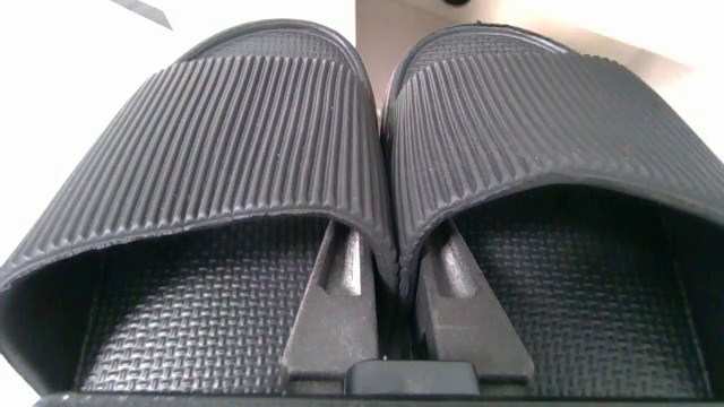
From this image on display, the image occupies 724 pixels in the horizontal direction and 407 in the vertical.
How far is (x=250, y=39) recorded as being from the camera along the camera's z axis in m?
0.131

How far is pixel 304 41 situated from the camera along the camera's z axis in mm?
132

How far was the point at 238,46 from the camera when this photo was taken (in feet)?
0.420

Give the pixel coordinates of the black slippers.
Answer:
(272,124)
